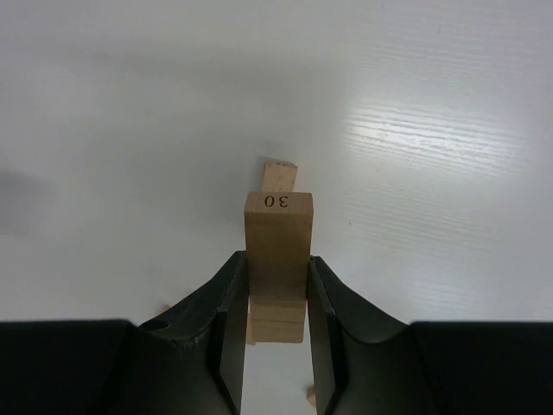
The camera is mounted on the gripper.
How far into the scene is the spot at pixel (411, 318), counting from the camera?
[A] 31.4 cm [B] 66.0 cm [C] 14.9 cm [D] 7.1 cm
A

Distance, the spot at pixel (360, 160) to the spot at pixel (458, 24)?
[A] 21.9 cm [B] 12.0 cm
B

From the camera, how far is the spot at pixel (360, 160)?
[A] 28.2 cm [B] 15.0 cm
A

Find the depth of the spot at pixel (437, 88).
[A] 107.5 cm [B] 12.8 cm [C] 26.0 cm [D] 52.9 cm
C

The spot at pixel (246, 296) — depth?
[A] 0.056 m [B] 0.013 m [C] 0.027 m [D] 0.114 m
D

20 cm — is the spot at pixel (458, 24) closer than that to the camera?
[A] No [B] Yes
A

